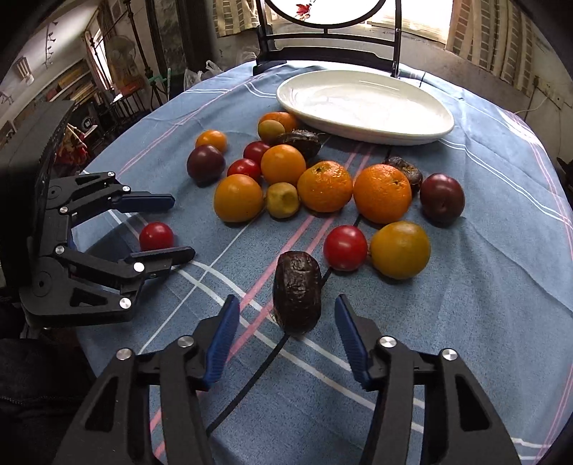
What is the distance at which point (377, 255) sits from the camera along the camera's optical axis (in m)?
0.125

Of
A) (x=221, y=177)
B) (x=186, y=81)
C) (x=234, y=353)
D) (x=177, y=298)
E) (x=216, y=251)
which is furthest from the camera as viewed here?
(x=186, y=81)

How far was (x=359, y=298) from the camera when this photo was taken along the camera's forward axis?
13.2 centimetres

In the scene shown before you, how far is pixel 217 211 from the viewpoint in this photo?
0.164m

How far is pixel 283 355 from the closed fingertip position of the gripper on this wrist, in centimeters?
3.1

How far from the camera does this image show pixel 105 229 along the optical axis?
17.9 cm

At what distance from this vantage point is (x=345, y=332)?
0.313 ft

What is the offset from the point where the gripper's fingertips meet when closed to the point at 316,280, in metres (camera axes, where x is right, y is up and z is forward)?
(0.013, 0.018, -0.021)

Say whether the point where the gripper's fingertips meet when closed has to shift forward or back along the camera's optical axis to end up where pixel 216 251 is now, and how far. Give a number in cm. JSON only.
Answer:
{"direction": "forward", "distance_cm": 3.0}

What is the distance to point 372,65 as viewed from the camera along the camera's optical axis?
355 mm

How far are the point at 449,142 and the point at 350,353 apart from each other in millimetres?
303

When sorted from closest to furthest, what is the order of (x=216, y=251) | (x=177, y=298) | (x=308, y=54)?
1. (x=177, y=298)
2. (x=216, y=251)
3. (x=308, y=54)

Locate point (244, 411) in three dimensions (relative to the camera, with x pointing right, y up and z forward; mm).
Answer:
(-25, -95, 97)

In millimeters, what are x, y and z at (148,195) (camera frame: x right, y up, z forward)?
(-121, 42, 161)

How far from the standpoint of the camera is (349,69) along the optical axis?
1.362 ft

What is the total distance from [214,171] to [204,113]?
0.554ft

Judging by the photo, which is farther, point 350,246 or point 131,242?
point 131,242

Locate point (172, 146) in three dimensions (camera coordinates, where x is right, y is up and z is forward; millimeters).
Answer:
(-159, 134, 253)

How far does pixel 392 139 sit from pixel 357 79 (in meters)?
0.231

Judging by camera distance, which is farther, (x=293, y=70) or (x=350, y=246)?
(x=293, y=70)

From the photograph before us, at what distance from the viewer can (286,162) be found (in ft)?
0.552

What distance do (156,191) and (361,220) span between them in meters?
0.213

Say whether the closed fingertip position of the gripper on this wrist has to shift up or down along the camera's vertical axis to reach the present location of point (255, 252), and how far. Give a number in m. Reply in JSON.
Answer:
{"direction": "up", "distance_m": 0.030}

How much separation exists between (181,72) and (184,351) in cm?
190.5

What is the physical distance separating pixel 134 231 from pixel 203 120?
204mm

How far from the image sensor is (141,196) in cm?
15.6

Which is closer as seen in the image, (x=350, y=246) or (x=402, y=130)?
(x=350, y=246)
